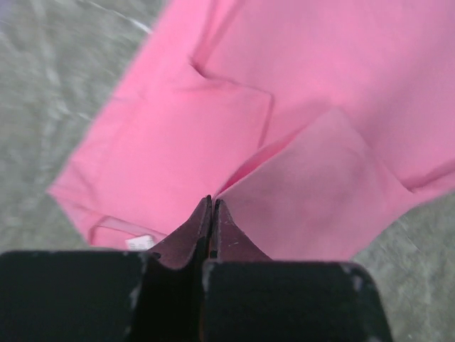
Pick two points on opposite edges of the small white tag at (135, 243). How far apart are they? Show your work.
True size ~ 3.4 cm
Edges: (126, 246), (153, 240)
Size in the image = sqrt((153 - 126)**2 + (246 - 240)**2) = 28 px
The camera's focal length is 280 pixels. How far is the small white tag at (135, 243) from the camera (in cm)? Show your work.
Distance from the camera = focal length * true size / size in the image = 280 * 3.4 / 28 = 34.0 cm
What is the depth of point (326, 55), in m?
0.28
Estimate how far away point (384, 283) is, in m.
0.28
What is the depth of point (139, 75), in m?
0.33
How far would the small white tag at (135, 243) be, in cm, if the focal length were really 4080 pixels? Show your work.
Distance from the camera = focal length * true size / size in the image = 4080 * 3.4 / 28 = 495.4 cm
